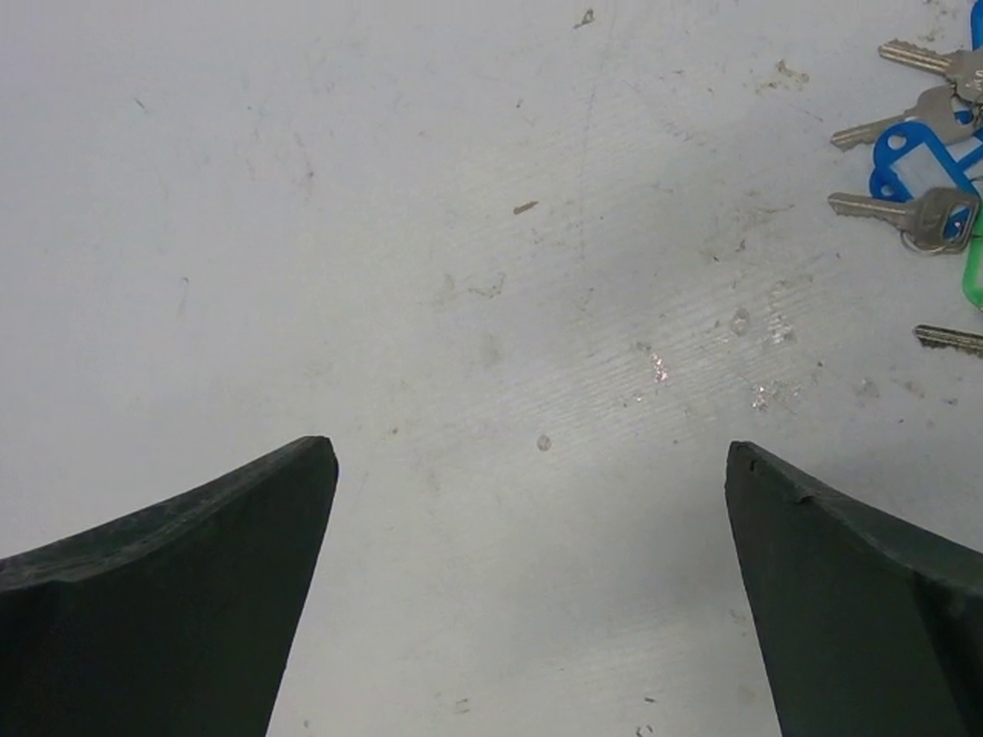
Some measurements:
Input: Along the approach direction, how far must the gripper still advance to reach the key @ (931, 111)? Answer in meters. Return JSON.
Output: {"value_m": 0.166}
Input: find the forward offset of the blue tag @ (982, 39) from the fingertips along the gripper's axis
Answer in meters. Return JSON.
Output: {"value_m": 0.185}
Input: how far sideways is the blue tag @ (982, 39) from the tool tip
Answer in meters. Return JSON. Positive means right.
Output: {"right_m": 0.172}
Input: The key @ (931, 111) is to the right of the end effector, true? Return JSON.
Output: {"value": true}
